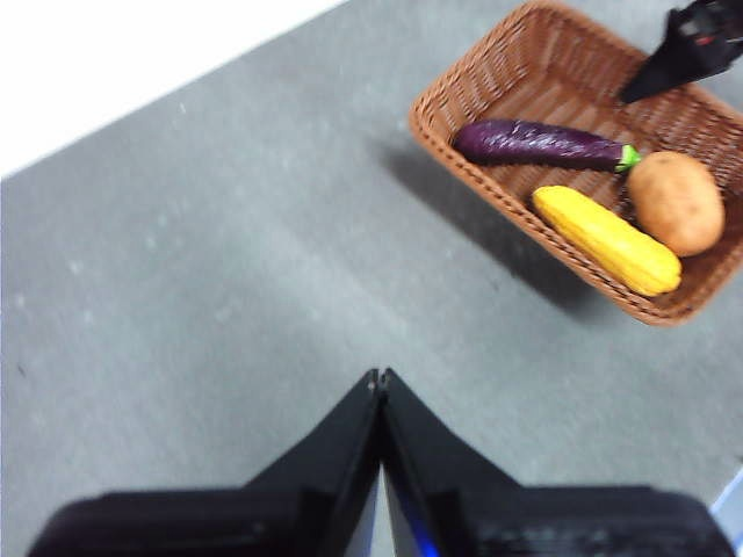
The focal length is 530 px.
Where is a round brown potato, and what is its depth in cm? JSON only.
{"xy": [675, 201], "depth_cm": 45.4}
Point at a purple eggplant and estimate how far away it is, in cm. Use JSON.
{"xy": [539, 144], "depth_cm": 51.8}
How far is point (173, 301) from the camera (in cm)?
55.7
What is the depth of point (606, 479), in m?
0.437
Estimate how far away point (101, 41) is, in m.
0.630
